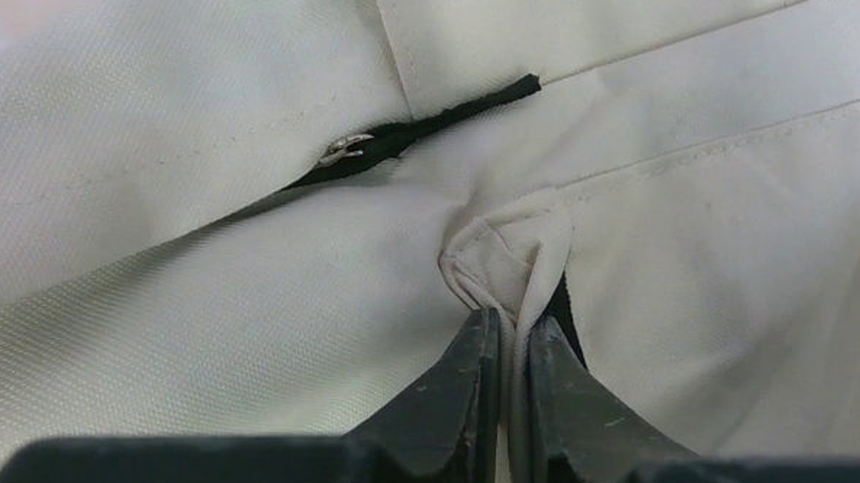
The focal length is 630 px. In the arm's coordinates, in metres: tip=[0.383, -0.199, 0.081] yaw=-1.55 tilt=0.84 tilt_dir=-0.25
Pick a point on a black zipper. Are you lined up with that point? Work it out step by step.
Black zipper: pixel (387, 142)
Spot straight below the gripper: (511, 330)
Offset right in the picture ~ -0.027 m
Offset up in the picture ~ 0.045 m
Picture right, in the arm's axes = (cos(yaw), sin(yaw)) = (cos(-1.55), sin(-1.55)) = (0.021, -1.000)
Picture up, in the arm's axes = (-sin(yaw), cos(yaw)) = (1.000, 0.021)
Move = offset right * picture right + offset up * picture up = -0.027 * (0.021, -1.000) + 0.045 * (1.000, 0.021) = (0.044, 0.028) m
Goal = tip + move = (0.383, -0.199) + (0.044, 0.028) = (0.427, -0.171) m
Distance to move = sqrt(0.044**2 + 0.028**2) = 0.052 m
Lined up (within 0.02 m)? 0.052 >= 0.02, so no
